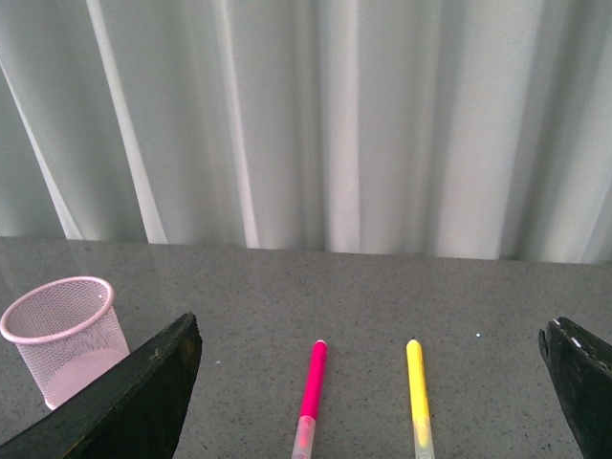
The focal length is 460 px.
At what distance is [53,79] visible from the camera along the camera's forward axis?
1.923 ft

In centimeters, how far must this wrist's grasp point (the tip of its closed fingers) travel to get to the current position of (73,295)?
39.4

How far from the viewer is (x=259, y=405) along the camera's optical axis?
41.0 cm

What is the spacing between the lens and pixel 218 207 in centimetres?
67.7

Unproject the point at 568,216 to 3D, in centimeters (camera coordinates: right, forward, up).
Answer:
(34.4, 57.1, 1.7)

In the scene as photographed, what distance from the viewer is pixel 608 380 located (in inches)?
2.90

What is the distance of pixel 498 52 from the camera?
48.2 cm

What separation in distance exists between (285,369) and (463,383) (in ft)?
0.559

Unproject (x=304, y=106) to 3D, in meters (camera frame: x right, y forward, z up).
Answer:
(-0.002, 0.574, 0.154)

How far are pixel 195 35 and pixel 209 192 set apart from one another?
21.5 cm

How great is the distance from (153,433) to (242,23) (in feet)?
1.647

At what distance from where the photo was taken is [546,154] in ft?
1.819

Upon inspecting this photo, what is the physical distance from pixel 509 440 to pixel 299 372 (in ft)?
0.647

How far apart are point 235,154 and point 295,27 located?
174 mm

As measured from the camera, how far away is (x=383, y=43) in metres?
0.498

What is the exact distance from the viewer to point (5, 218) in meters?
0.728

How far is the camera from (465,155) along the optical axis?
1.809 feet

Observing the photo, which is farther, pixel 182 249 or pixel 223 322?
pixel 182 249

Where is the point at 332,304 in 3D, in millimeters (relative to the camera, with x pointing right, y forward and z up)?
(31, 542, -88)

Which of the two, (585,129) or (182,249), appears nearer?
(585,129)

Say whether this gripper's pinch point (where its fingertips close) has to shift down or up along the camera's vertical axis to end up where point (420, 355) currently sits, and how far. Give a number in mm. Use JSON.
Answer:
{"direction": "down", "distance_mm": 102}

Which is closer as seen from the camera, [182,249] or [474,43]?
[474,43]

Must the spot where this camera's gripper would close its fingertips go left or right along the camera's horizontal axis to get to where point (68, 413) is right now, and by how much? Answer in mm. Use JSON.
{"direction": "left", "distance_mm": 50}

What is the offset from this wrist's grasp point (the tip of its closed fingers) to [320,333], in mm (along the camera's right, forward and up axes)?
(3, 397, -90)

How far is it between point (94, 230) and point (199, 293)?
0.248 metres
